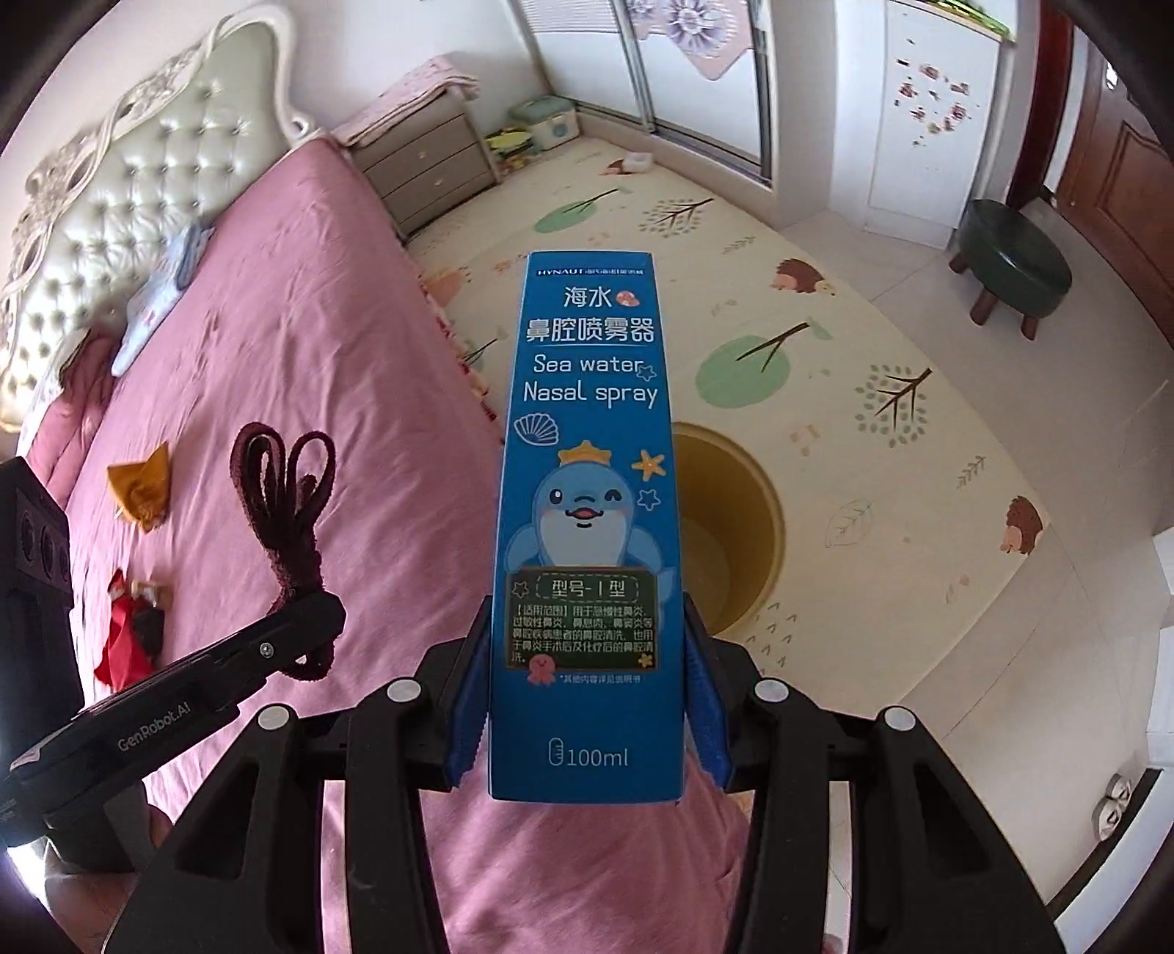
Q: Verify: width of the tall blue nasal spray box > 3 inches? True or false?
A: False.
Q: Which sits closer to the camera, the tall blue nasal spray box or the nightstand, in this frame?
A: tall blue nasal spray box
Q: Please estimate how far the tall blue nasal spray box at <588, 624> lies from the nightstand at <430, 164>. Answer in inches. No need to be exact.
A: 66
